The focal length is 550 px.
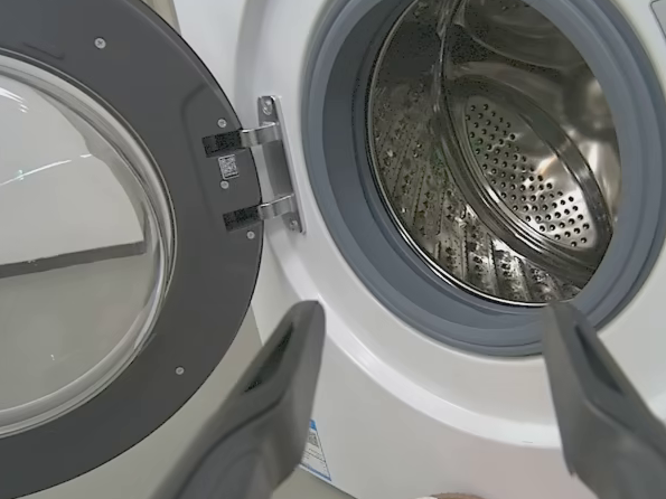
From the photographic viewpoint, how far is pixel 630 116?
12.07 inches

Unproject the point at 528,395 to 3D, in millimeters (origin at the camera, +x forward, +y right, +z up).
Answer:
(440, 163, -123)

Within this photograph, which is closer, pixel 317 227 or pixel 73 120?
pixel 73 120

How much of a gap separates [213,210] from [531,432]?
0.342 metres

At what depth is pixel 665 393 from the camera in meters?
0.347

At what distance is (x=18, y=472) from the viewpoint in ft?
1.632

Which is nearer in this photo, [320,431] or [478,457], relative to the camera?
[478,457]

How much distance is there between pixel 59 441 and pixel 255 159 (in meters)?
0.301

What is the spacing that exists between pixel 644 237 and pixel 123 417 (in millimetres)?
463

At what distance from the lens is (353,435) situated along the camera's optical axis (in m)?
0.623

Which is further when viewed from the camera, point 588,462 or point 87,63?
point 87,63

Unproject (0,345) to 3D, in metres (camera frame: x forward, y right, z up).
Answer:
(0.472, -0.262, -0.077)

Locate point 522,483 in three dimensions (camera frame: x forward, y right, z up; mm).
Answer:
(459, 165, -208)

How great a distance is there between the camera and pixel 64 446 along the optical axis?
508 mm

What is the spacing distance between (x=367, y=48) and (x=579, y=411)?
46.6 centimetres

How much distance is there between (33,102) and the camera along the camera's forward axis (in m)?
0.442

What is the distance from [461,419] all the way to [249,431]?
453 millimetres

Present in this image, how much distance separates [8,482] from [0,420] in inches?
2.33

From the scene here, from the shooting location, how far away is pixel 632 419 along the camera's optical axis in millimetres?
69

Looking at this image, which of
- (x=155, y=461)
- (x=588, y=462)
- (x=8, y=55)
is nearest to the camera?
(x=588, y=462)

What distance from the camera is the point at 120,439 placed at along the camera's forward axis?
1.735ft

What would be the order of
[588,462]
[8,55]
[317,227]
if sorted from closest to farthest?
[588,462] → [8,55] → [317,227]

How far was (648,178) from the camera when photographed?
1.024 ft
